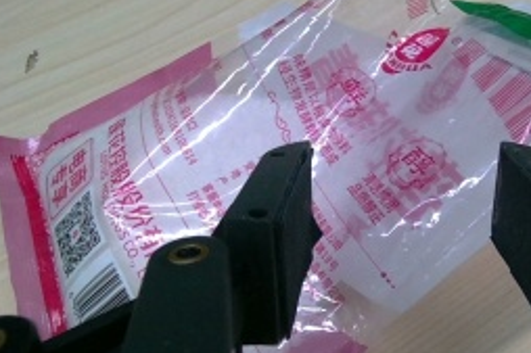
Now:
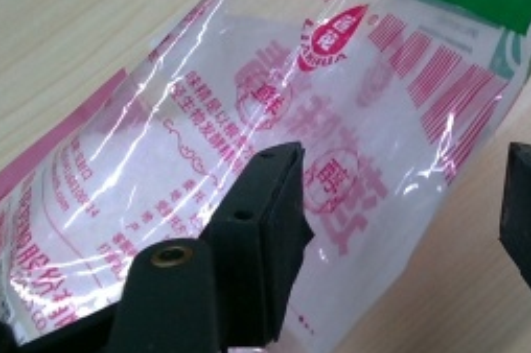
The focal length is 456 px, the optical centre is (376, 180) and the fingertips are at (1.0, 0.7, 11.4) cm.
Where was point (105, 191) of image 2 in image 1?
[205, 143]
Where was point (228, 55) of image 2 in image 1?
[325, 47]
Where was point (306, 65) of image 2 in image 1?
[390, 68]
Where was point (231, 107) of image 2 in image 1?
[322, 91]
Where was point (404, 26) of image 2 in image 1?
[486, 50]
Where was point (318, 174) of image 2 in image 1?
[403, 158]
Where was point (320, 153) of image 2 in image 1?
[402, 142]
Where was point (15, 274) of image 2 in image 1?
[109, 205]
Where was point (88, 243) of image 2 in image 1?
[181, 188]
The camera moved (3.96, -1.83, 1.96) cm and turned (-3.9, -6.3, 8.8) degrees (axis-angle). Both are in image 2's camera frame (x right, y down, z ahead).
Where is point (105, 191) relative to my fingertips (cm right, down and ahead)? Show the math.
In image 1: (205, 143)
Lens distortion: small
Without the rotation = (205, 143) rotated by (3.9, 6.3, -8.8) degrees = (253, 136)
Parallax in x = 253 − 105 = 148 px
Pixels from centre = 253 − 376 = -123 px
Depth = (focal length × move right − pixels from centre × move ahead) ÷ parallax = (456 × 3.96 − (-123) × 1.96) ÷ 148 = (1805.76 − (-241.08)) ÷ 148 = 2046.84 ÷ 148 = 13.8 cm
Right of the camera = (x − centre x) × depth ÷ focal length = (105 − 376) × 13.8 ÷ 456 = -8.2 cm
Down from the camera = (y − centre y) × depth ÷ focal length = (191 − 180) × 13.8 ÷ 456 = 0.3 cm
Offset = (right, down, depth) − fingertips = (-8.2, 0.3, 13.8) − (1.0, 0.7, 11.4) = (-9.2, -0.4, 2.4) cm
Between the fingers? no
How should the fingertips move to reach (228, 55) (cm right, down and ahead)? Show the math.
In image 1: (325, 47)
Lens distortion: small
Without the rotation = (325, 47) rotated by (3.9, 6.3, -8.8) degrees = (352, 20)
Parallax in x = 352 − 228 = 124 px
Pixels from centre = 352 − 376 = -24 px
Depth = (focal length × move right − pixels from centre × move ahead) ÷ parallax = (456 × 3.96 − (-24) × 1.96) ÷ 124 = (1805.76 − (-47.04)) ÷ 124 = 1852.8 ÷ 124 = 14.9 cm
Right of the camera = (x − centre x) × depth ÷ focal length = (228 − 376) × 14.9 ÷ 456 = -4.8 cm
Down from the camera = (y − centre y) × depth ÷ focal length = (55 − 180) × 14.9 ÷ 456 = -4.1 cm
Offset = (right, down, depth) − fingertips = (-4.8, -4.1, 14.9) − (1.0, 0.7, 11.4) = (-5.8, -4.8, 3.5) cm
Between the fingers? no
